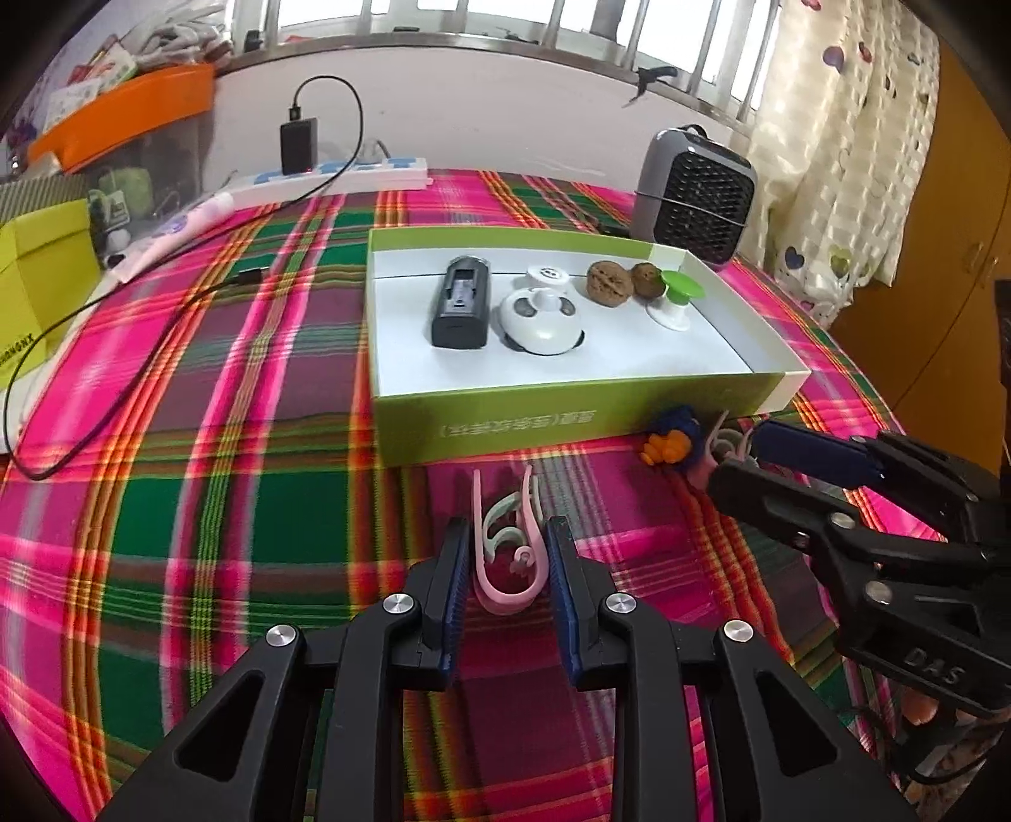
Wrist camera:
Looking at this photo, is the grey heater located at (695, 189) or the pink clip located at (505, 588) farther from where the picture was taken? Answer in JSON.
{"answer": "grey heater"}
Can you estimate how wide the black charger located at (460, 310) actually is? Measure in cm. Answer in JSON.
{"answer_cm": 2.7}
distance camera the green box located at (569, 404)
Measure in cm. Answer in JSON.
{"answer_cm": 13.9}
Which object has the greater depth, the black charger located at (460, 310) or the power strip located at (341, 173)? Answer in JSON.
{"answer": "power strip"}
